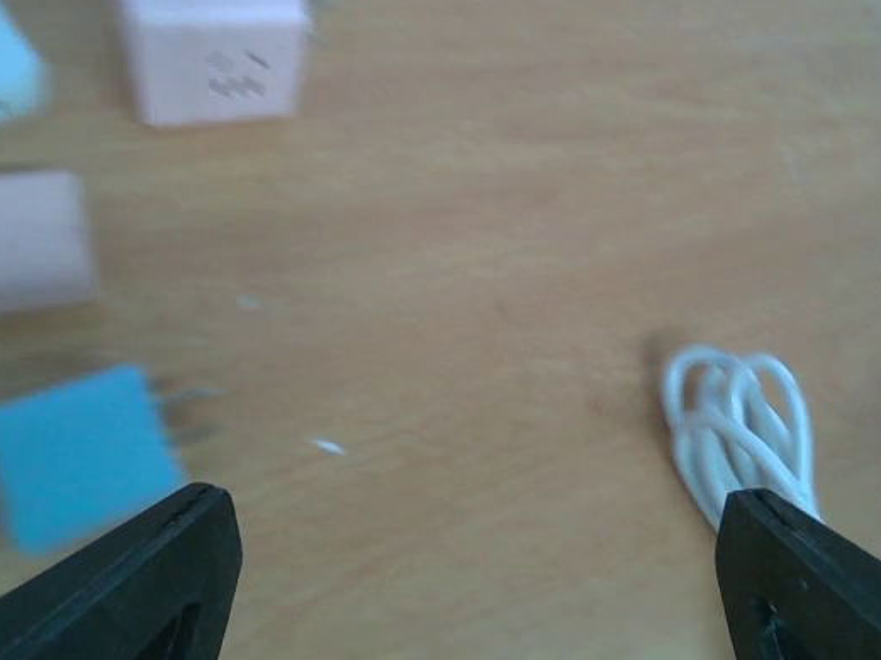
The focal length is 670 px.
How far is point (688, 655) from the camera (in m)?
0.243
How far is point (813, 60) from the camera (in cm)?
45.2
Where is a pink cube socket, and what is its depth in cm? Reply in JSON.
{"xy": [14, 241], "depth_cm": 20.0}
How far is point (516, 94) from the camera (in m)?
0.339
